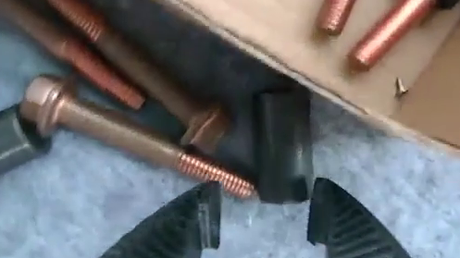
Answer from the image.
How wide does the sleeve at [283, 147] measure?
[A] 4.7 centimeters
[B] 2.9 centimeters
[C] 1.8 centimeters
C
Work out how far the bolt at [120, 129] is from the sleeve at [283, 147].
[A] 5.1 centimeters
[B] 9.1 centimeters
A
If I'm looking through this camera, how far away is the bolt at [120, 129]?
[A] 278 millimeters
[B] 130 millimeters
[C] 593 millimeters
B
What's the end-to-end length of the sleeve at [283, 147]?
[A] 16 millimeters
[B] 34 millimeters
B
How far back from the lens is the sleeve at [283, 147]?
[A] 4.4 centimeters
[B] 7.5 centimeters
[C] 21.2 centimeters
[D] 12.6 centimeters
D
